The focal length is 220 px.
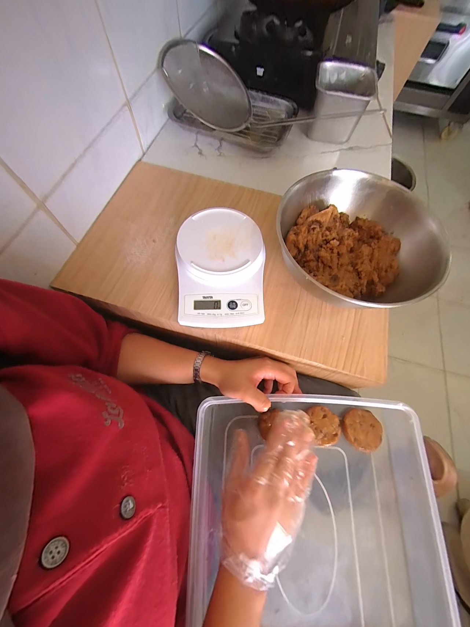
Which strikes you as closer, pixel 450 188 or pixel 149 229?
pixel 149 229

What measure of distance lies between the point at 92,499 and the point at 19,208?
1.061ft

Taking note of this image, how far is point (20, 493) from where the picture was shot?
126mm

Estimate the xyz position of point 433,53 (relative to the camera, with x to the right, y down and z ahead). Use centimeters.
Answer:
(100.6, -131.9, 112.5)

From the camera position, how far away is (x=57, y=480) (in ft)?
0.48

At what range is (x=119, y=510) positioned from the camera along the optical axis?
161 millimetres

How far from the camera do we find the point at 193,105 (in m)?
0.50

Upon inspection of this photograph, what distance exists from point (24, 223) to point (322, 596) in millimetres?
607

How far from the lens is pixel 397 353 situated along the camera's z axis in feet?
3.41

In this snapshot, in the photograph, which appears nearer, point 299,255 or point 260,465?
point 260,465

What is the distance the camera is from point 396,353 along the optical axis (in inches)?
40.94

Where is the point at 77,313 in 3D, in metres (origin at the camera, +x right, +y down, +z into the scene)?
(-0.197, 0.000, 0.277)

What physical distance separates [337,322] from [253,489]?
9.51 inches

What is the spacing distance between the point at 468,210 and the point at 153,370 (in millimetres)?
1935

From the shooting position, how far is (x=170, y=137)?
1.506 feet

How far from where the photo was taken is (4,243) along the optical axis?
264mm

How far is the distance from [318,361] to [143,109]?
1.782 feet

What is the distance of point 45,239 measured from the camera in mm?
309

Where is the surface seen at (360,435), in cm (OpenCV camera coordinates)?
(17.8, 17.2, 31.5)

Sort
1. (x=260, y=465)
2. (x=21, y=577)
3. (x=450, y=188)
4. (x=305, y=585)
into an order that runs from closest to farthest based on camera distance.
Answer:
1. (x=21, y=577)
2. (x=260, y=465)
3. (x=305, y=585)
4. (x=450, y=188)

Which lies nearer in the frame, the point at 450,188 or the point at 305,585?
the point at 305,585

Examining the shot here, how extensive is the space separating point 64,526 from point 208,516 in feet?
0.81

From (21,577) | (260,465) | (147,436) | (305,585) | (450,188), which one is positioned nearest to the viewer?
(21,577)
